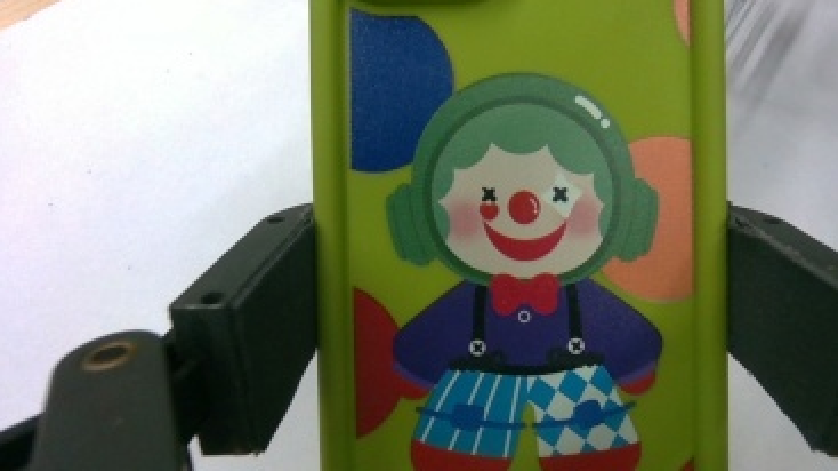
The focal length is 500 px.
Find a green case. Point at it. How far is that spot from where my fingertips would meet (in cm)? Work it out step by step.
Where the fingertips would meet: at (517, 230), depth ≈ 11.4 cm
Green case: at (519, 193), depth ≈ 8.2 cm
Forward = object depth - fingertip depth = 8.2 - 11.4 = -3.2 cm
Right of the fingertips ≈ -0.2 cm
Down from the fingertips ≈ -0.8 cm
Distance = √(forward² + right² + down²) = √((-3.2)² + (-0.2)² + (-0.8)²) = 3.3 cm
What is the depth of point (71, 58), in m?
0.278
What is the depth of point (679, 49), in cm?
8.2
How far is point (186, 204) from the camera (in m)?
0.212
